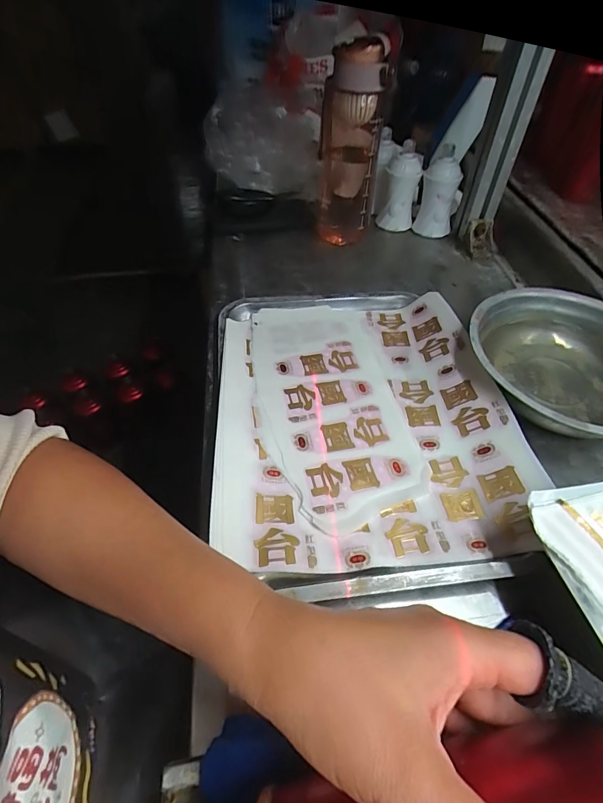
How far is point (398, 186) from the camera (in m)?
0.60
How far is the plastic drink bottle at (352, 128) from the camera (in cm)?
54.7
